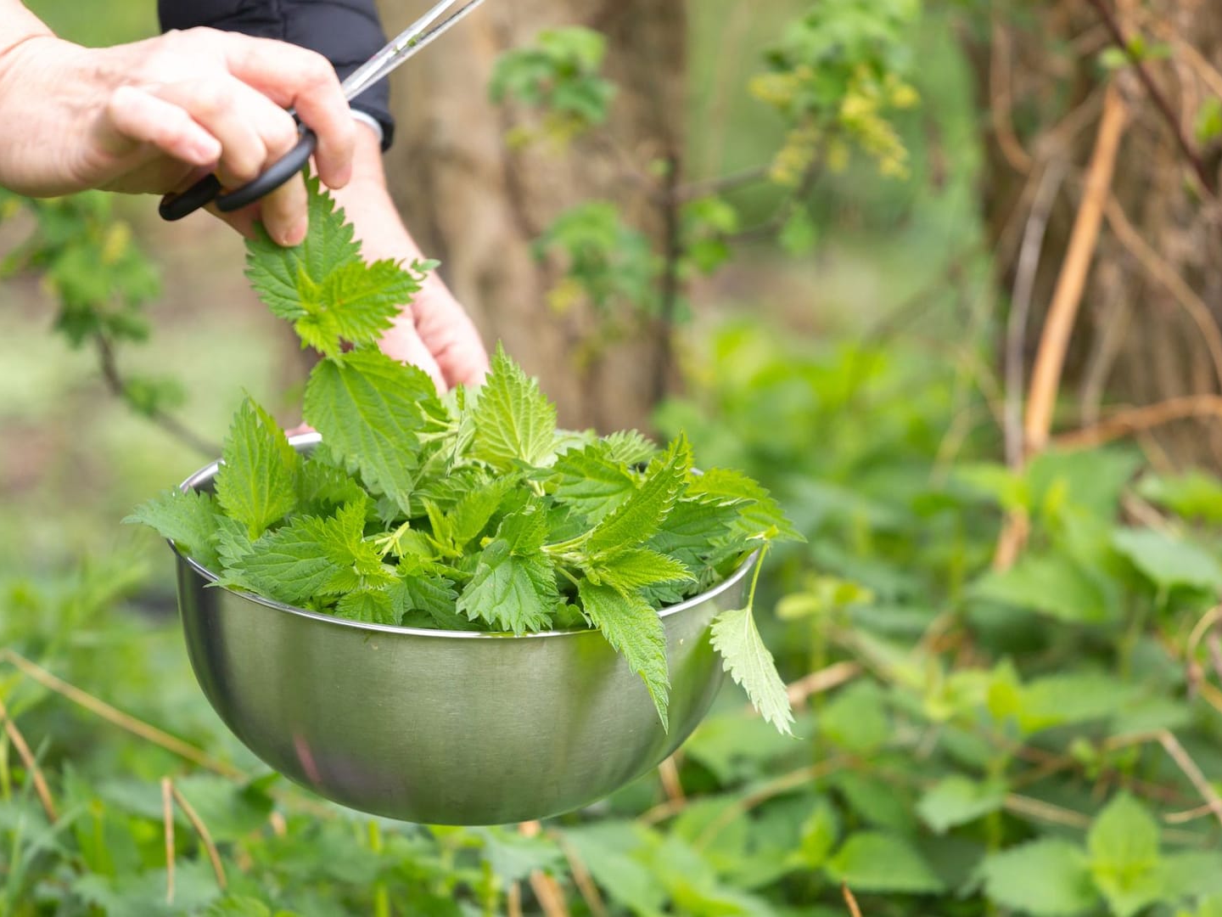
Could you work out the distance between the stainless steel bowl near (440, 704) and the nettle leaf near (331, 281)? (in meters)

Approximately 0.149 m.

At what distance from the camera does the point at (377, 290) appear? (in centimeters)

Approximately 74.1 cm.

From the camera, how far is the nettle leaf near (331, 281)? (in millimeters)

Approximately 739 mm.

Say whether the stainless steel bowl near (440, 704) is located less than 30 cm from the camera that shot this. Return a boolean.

False

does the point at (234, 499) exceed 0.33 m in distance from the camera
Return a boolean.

True

